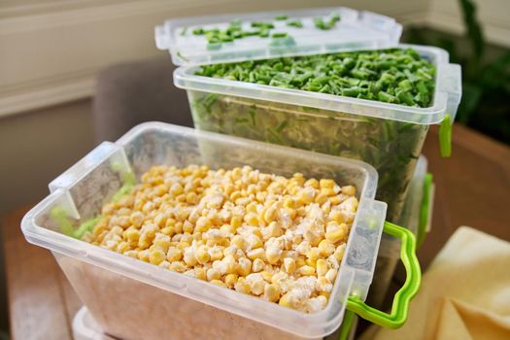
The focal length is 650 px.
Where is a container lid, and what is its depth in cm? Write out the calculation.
Position in the image: (274, 34)
Edges: (155, 42), (400, 28)
Size in pixels = √((400 − 155)² + (42 − 28)²) = 245 px
Actual size ≈ 26.0 cm
Depth = focal length × actual size / size in pixels = 650 × 26.0 / 245 = 69.0 cm
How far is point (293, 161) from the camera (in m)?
0.613
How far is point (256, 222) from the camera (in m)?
0.556
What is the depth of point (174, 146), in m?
0.663
